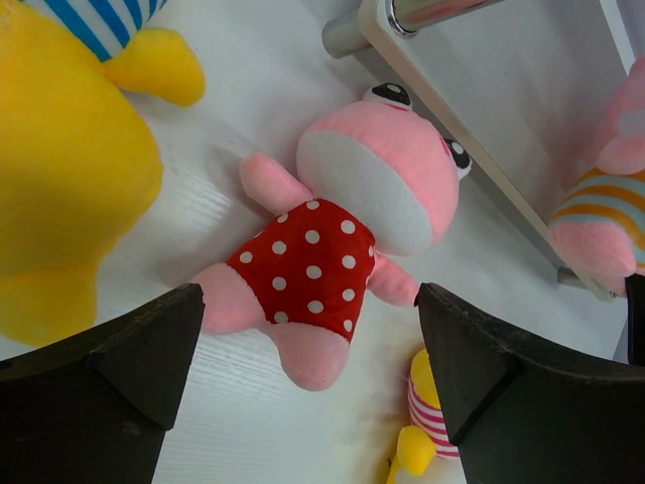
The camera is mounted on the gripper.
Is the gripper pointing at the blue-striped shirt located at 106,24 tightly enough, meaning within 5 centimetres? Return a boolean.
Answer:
False
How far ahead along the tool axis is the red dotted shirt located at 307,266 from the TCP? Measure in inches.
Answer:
Roughly 1.8 inches
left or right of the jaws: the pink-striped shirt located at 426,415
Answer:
Right
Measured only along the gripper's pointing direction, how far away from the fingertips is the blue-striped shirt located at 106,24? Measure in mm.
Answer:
Roughly 67 millimetres
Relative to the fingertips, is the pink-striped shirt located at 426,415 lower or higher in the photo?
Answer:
Lower
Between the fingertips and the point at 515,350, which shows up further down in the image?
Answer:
The point at 515,350
